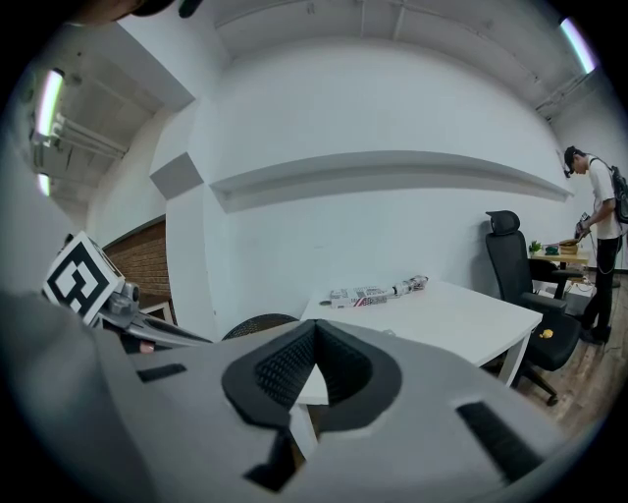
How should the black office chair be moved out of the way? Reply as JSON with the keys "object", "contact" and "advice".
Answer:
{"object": "black office chair", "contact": "backrest or armrest", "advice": "Push it slowly and steadily along the floor instead of lifting it, and keep clear of the person nearby."}
Range to the spot at pixel <378, 291>? Round it.
Answer:
Close to 0.69 metres.
Which is the more faraway one, the surface at <444, 296> or the surface at <217, 266>?
Answer:
Probably the surface at <217, 266>.
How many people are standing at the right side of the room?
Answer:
There is one person standing there.
What is the distance between the camera and the surface at <227, 225>? Round it.
Answer:
0.89 metres, roughly.
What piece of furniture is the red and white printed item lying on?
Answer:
On the white table
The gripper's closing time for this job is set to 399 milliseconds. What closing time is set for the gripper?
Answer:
The gripper's closing time is set to 399 milliseconds.
